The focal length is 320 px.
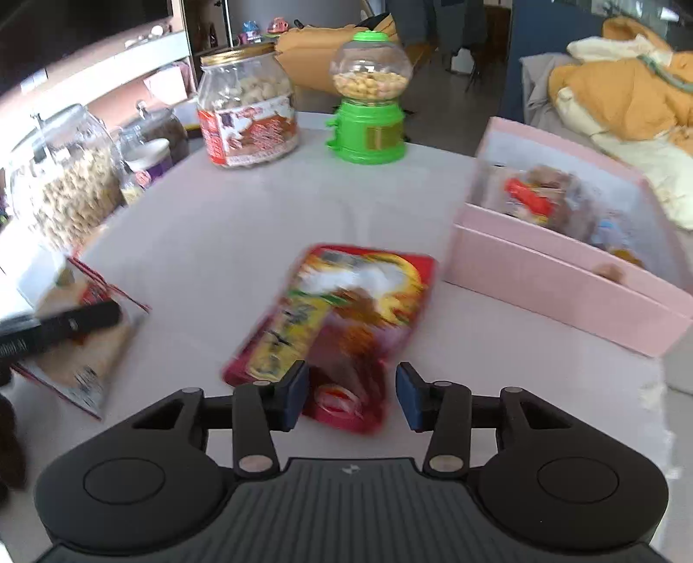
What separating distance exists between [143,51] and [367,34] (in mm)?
2069

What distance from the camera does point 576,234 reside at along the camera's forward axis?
0.20 meters

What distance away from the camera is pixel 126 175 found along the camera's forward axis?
46.8 centimetres

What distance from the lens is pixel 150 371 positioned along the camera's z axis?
0.606 ft

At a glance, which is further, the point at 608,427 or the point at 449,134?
the point at 449,134

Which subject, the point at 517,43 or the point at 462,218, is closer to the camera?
the point at 462,218

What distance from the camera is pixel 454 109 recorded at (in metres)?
1.99

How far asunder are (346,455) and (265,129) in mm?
327

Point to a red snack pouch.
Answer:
(347,316)

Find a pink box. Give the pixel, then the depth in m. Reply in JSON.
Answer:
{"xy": [563, 277], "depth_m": 0.175}

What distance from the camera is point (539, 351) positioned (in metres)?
0.19

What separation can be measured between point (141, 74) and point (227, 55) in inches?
77.59

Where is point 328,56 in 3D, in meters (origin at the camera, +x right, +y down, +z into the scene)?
(-0.100, -1.079, 1.183)

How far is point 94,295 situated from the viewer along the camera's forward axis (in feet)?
0.59

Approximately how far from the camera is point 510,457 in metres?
0.06

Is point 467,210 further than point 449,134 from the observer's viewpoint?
No

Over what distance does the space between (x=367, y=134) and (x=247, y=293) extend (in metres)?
0.22

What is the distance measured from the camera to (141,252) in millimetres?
264

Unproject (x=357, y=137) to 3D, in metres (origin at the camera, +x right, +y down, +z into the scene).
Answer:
(0.008, -0.172, 0.327)
